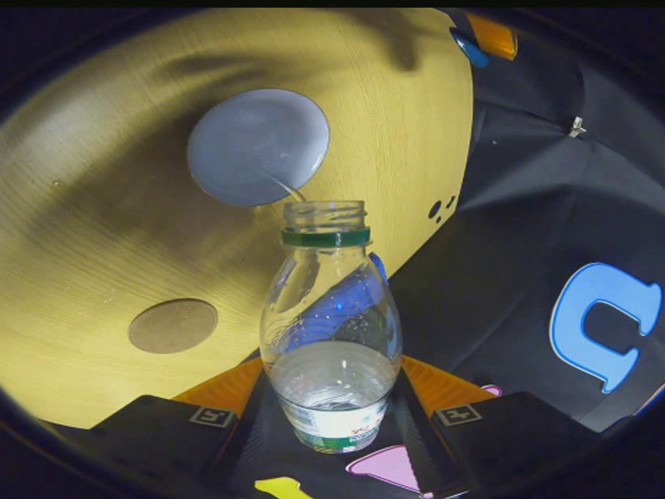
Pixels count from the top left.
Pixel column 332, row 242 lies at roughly 0.092 m from the camera.
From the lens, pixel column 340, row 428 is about 0.096 m away.
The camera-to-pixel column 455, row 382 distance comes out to 0.095 m.
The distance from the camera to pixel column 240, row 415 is 0.072 m.
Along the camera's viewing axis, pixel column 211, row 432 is 0.055 m out.
